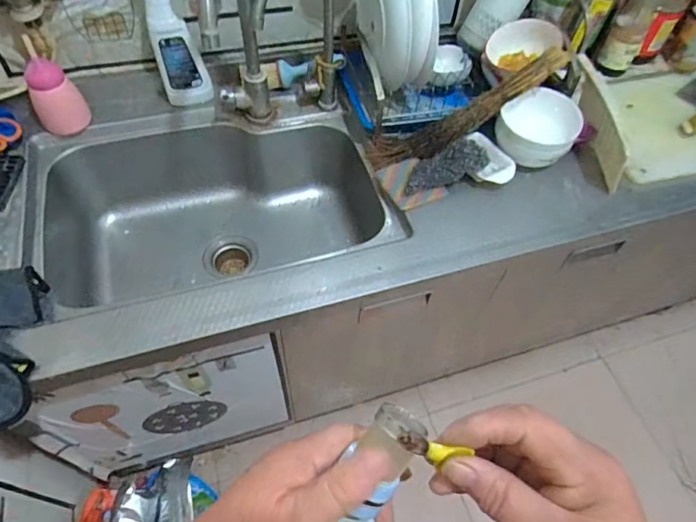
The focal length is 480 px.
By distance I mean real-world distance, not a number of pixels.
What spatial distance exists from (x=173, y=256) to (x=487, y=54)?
2.487 feet

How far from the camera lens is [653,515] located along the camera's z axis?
1380 mm

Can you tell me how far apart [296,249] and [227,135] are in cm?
31.1

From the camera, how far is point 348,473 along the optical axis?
0.242m

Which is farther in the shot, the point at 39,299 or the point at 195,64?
the point at 195,64

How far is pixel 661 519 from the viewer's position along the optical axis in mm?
1351

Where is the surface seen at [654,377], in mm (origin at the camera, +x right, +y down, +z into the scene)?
(1036, 393, 1605)

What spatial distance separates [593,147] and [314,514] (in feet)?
2.922

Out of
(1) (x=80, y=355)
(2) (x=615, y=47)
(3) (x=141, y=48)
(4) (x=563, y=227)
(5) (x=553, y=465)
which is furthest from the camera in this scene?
(2) (x=615, y=47)

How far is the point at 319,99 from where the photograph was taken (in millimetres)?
950

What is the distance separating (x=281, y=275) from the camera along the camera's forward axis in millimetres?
735

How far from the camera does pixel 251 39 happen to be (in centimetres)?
80.9

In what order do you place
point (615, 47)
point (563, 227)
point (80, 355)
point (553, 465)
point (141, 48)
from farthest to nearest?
point (615, 47)
point (141, 48)
point (563, 227)
point (80, 355)
point (553, 465)

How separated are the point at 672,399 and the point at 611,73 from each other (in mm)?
1135

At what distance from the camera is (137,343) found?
0.653 meters

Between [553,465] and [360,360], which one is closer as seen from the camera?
[553,465]

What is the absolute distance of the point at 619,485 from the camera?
0.722ft

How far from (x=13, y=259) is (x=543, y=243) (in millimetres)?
831

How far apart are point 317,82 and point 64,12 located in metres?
0.439

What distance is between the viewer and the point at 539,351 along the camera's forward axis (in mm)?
1407

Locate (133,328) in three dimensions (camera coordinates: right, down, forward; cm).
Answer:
(-29.8, 9.5, 67.1)

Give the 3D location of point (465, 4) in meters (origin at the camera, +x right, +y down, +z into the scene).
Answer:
(0.255, -0.557, 1.035)

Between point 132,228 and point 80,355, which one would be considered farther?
point 132,228
